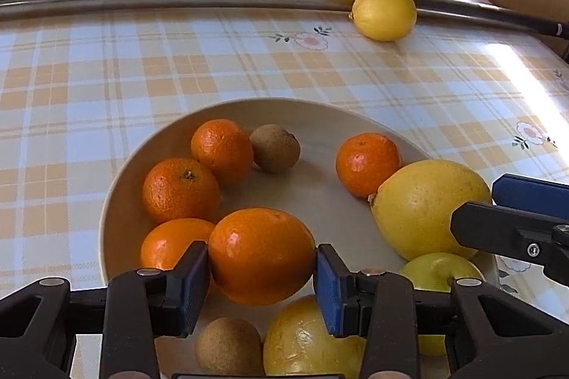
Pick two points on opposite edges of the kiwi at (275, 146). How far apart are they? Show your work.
True span ≈ 2.8 cm
Opposite edges: (272, 124), (280, 172)
Span in the image = √((280 − 272)² + (172 − 124)²) = 49 px
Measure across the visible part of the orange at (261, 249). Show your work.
True span ≈ 3.2 cm
Opposite edges: (261, 208), (261, 304)
Span in the image = 304 − 208 = 96 px
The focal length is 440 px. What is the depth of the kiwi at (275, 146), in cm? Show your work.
Depth = focal length × true span / span in the image = 440 × 2.8 / 49 = 25.1 cm
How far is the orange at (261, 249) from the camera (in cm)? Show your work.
Depth = focal length × true span / span in the image = 440 × 3.2 / 96 = 14.7 cm
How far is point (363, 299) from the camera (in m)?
0.101
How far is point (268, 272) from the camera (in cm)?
13.5
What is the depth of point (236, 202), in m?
0.237
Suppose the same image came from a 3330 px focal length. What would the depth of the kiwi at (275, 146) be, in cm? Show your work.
Depth = focal length × true span / span in the image = 3330 × 2.8 / 49 = 190.3 cm
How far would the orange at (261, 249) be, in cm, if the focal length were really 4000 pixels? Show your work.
Depth = focal length × true span / span in the image = 4000 × 3.2 / 96 = 133.3 cm
